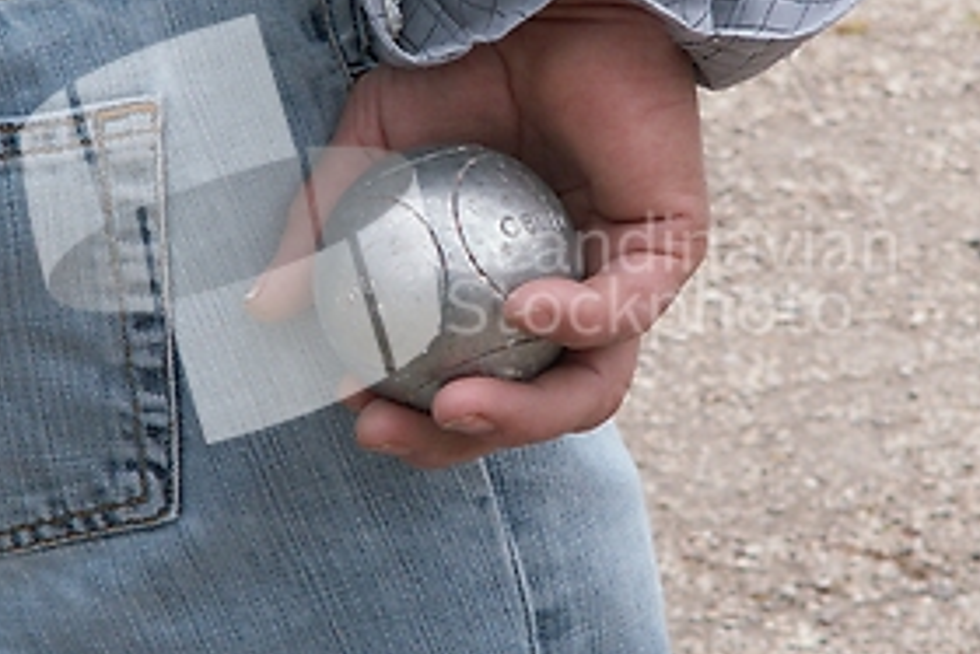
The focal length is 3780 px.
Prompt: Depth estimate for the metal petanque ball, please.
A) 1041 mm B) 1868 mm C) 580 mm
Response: A)

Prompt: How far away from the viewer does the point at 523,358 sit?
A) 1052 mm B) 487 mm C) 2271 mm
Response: A)

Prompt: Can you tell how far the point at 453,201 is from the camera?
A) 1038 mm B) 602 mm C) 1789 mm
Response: A)

